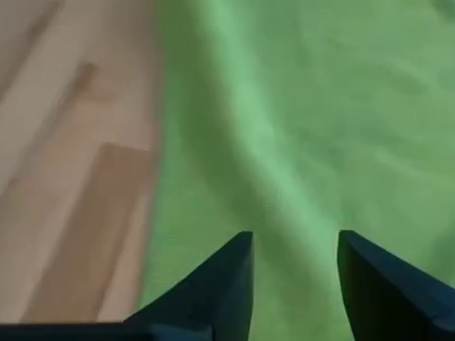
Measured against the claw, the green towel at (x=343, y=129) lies right.
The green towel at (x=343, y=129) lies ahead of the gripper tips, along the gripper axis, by 17.4 centimetres.
